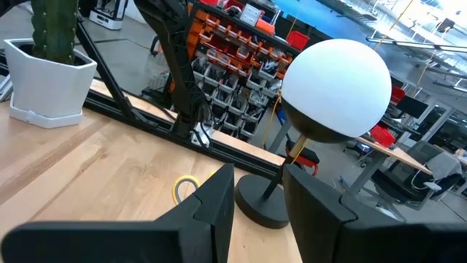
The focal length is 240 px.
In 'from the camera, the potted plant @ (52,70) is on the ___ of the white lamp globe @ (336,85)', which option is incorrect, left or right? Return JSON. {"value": "right"}
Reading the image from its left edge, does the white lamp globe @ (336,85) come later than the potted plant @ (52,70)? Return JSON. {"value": "yes"}
